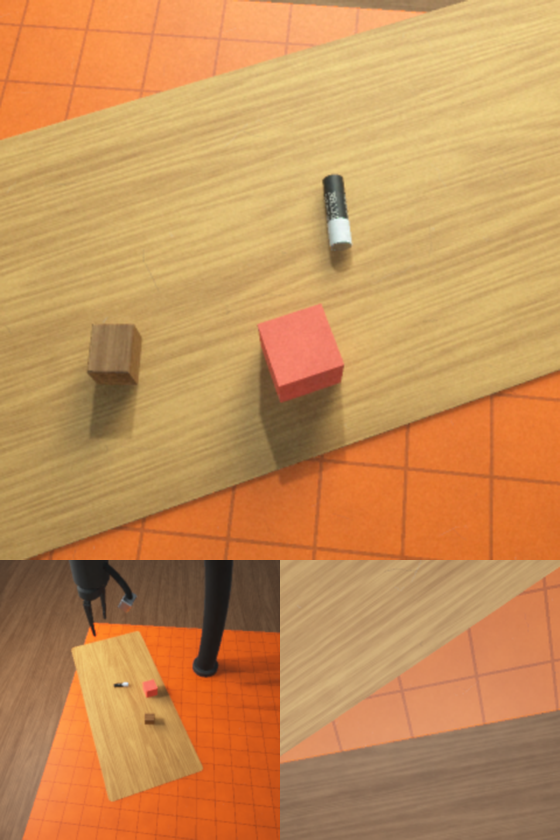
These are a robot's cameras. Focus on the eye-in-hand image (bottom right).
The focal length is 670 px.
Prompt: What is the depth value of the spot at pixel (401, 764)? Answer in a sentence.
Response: Along the camera's viewing axis, the spot at pixel (401, 764) is 62.4 in out.

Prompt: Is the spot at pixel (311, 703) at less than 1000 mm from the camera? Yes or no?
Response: Yes.

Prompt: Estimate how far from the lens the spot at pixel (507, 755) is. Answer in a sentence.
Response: From the lens, the spot at pixel (507, 755) is about 62.6 in away.

